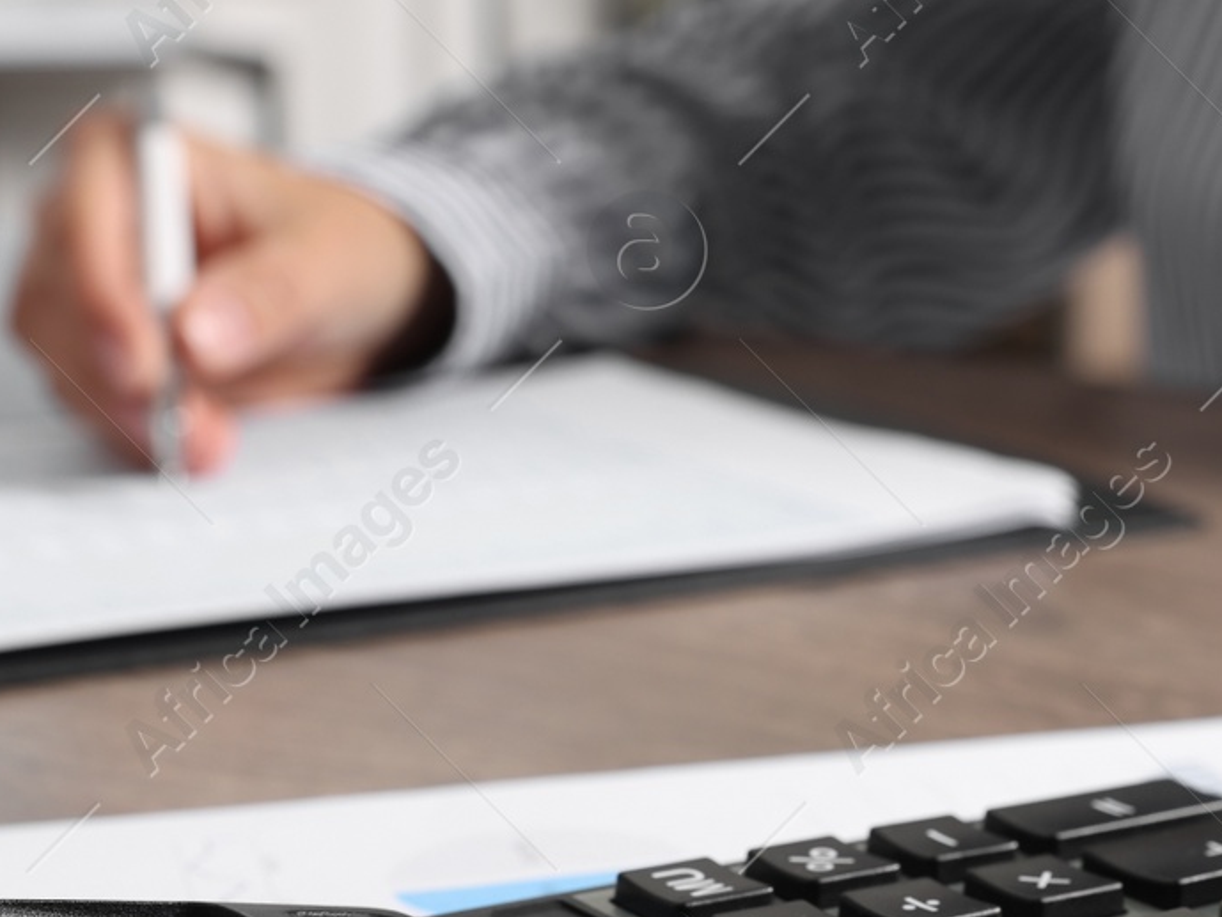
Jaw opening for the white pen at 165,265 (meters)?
0.009 m.
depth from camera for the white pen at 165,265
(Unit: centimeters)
72.9 cm.
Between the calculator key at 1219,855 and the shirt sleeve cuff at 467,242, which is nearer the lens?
The calculator key.
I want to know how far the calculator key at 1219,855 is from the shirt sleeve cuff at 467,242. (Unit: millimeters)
443 mm.
